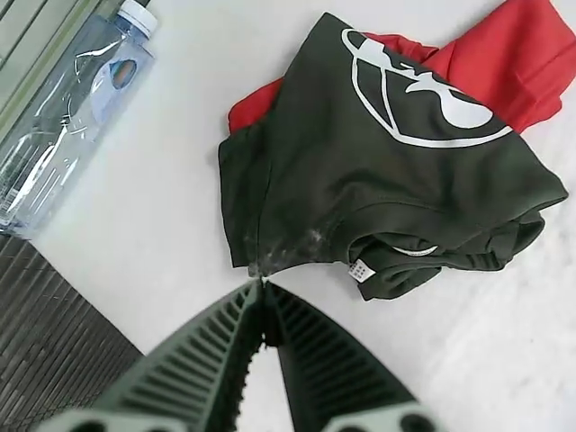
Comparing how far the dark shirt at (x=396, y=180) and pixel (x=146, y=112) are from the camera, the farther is pixel (x=146, y=112).
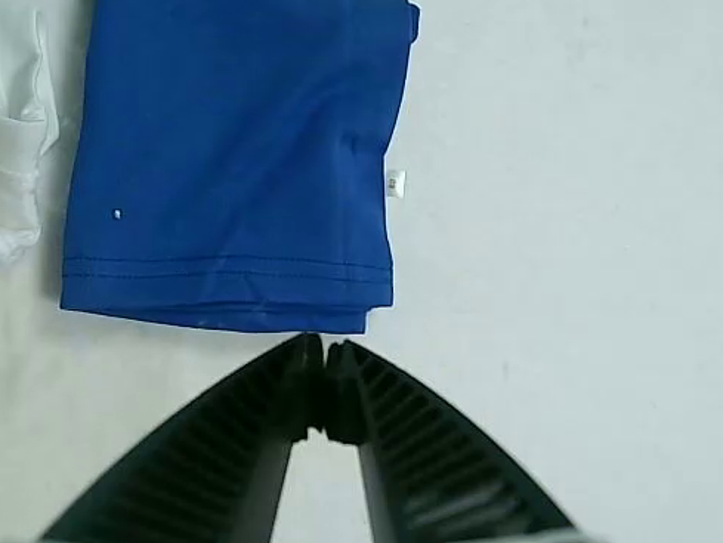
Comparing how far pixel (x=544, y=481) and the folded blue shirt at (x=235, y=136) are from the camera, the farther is pixel (x=544, y=481).
